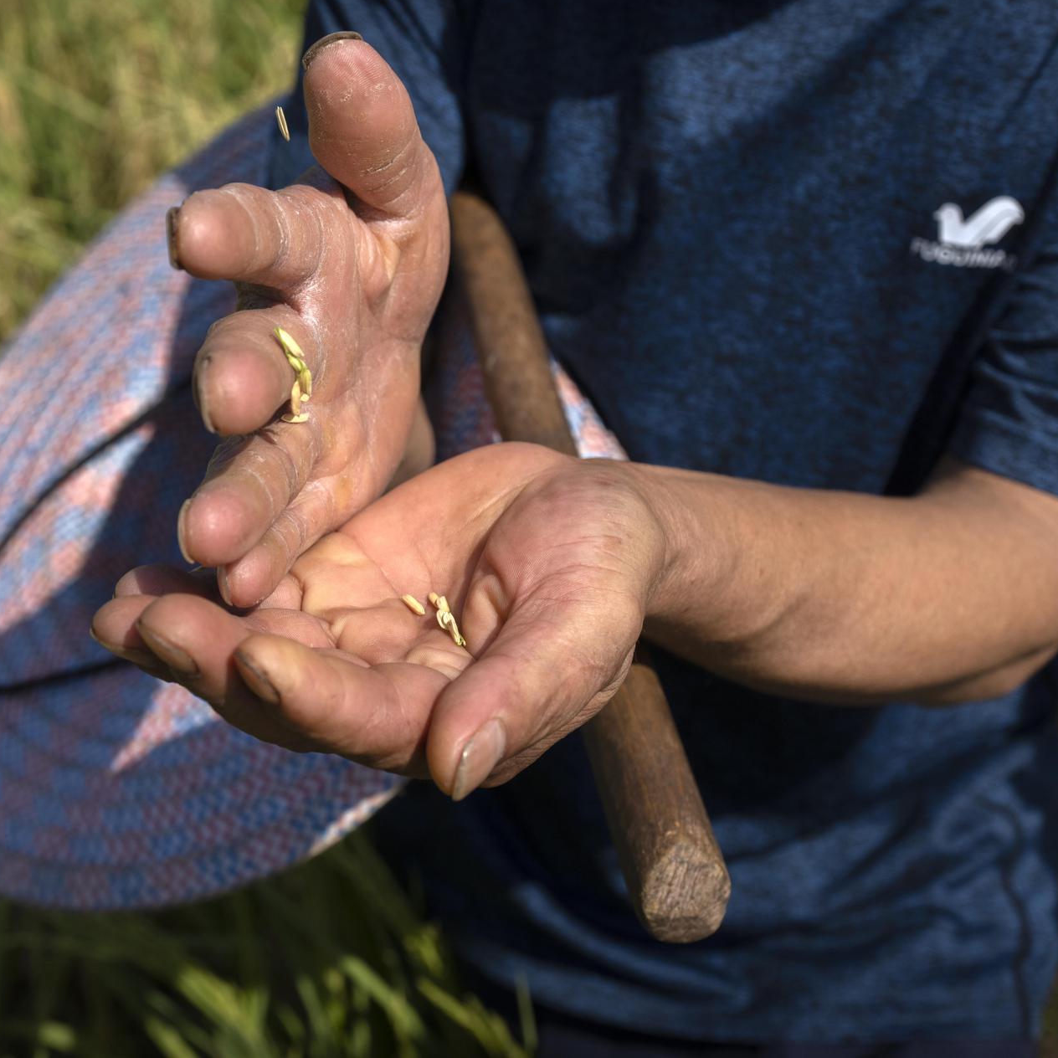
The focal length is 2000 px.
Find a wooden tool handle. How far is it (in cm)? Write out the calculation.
Pixel: (636, 708)
Edges: (460, 196), (696, 939)
Size in the image = √((696 - 460)² + (939 - 196)²) = 780 px
Real size ≈ 27.1 cm
Depth = focal length × real size / size in the image = 2000 × 27.1 / 780 = 69.5 cm
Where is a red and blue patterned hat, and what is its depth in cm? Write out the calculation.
Pixel: (38, 574)
Edges: (52, 902), (226, 132)
Size in the image = √((226 - 52)² + (902 - 132)²) = 789 px
Real size ≈ 37.3 cm
Depth = focal length × real size / size in the image = 2000 × 37.3 / 789 = 94.6 cm
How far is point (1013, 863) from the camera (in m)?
0.940
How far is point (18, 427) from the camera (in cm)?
102.1
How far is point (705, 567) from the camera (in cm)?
69.7
